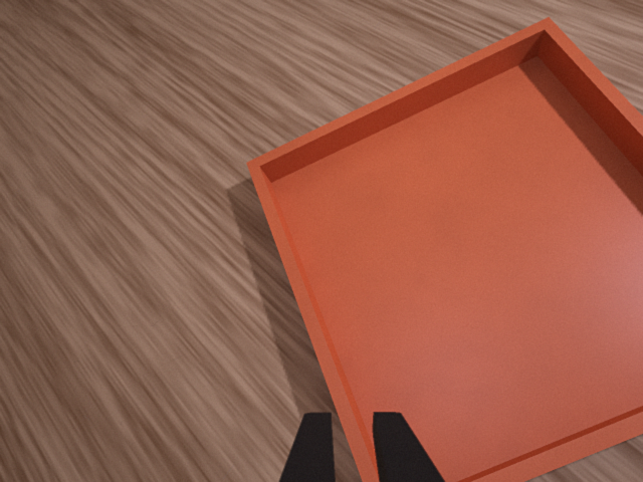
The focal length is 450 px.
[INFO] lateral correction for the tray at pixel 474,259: 9 centimeters right
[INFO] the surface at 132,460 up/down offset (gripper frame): 14 centimeters down
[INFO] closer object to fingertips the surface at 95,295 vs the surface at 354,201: The surface at 354,201
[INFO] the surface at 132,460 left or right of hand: Left
